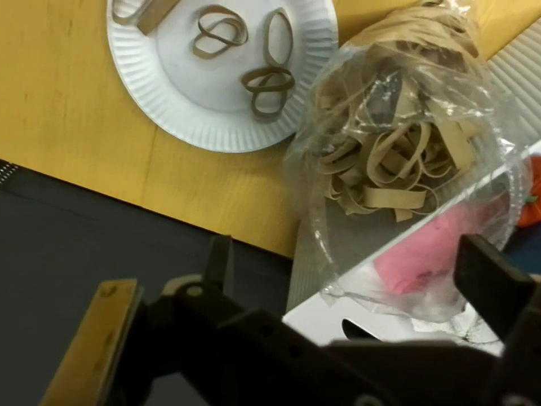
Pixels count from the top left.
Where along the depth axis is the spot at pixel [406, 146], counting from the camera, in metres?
About 0.278 m

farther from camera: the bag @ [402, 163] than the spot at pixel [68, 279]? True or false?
False

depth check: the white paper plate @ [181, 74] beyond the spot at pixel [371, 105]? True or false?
True

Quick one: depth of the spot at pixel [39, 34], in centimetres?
About 43.7 cm

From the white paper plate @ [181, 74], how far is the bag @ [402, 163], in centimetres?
About 26.5 cm

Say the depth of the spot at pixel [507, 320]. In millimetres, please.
About 129 mm

